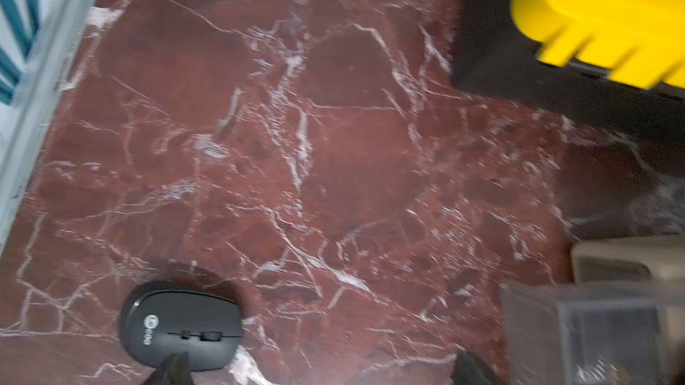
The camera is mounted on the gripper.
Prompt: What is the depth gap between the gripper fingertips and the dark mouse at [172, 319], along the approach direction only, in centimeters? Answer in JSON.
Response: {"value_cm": 13.3}

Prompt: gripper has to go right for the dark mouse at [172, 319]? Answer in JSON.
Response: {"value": false}

